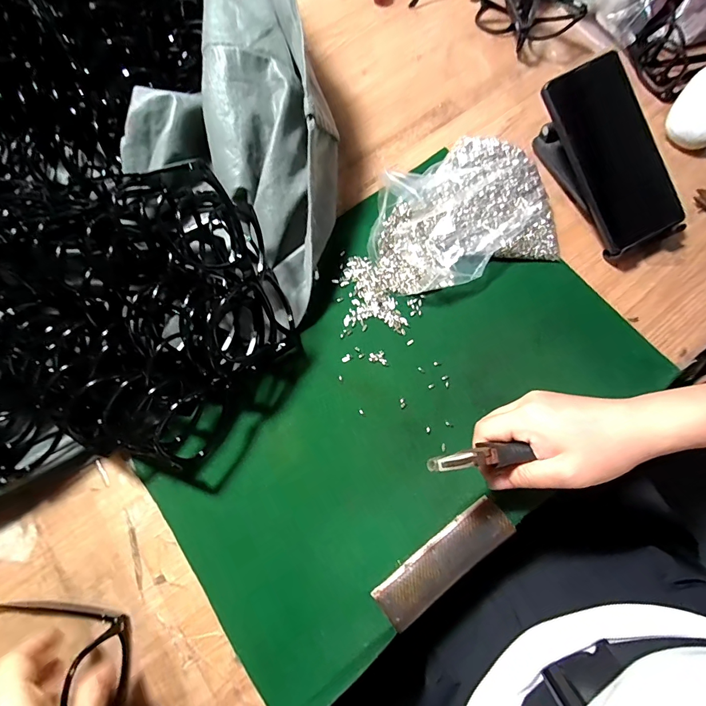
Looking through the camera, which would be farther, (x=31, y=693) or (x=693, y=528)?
(x=693, y=528)

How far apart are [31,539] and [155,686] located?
0.508ft

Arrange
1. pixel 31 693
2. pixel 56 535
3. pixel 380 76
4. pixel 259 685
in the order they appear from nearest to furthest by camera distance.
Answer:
pixel 31 693 → pixel 259 685 → pixel 56 535 → pixel 380 76

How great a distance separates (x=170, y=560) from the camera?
1.057 ft

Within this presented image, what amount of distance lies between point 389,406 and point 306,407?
0.07m

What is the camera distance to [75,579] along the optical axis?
0.32 meters

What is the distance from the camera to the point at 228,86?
0.34 metres

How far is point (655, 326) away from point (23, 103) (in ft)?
2.02

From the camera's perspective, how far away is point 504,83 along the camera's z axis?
45.2 centimetres

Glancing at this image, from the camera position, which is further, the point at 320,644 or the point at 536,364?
the point at 536,364

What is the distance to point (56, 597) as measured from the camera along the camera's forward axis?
1.032ft

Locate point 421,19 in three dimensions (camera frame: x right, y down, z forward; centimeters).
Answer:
(8.3, -40.2, 48.2)

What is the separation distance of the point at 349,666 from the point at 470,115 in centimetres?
53.0

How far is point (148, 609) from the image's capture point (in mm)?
312

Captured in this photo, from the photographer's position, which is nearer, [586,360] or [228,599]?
[228,599]

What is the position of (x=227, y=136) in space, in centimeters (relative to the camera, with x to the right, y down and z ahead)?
(-10.8, -18.7, 34.5)

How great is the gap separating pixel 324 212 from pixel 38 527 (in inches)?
14.46

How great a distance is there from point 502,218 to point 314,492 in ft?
0.98

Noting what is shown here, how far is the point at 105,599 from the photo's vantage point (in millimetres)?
315

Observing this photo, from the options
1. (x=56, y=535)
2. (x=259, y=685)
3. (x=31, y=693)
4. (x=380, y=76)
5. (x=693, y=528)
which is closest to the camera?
(x=31, y=693)

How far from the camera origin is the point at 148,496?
338mm

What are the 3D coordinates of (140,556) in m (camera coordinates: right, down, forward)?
(-0.172, 0.165, 0.324)

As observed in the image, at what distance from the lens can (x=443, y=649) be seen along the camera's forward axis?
351 mm
